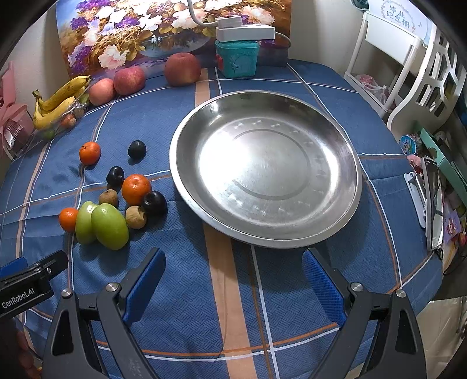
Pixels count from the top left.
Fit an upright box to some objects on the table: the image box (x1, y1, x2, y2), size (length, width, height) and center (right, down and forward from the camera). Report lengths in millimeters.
1. green fruit: [91, 203, 129, 250]; [44, 39, 37]; [-129, 41, 158] mm
2. black plum: [141, 191, 167, 215]; [26, 21, 23]; [-84, 17, 180] mm
3. black plum: [128, 140, 147, 160]; [25, 22, 15]; [-135, -57, 223] mm
4. round metal tray: [169, 91, 362, 248]; [230, 229, 32]; [46, -46, 211] mm

